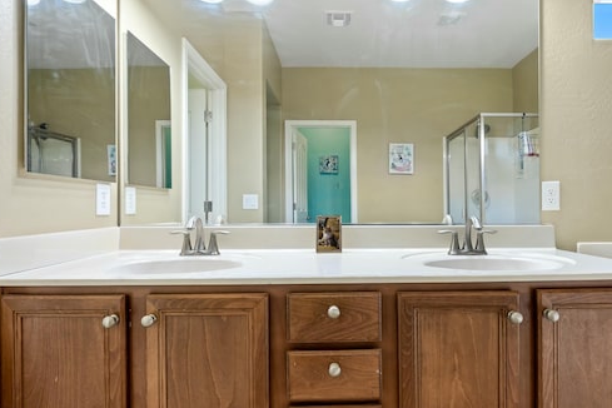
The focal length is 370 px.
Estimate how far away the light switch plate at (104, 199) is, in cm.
149.9
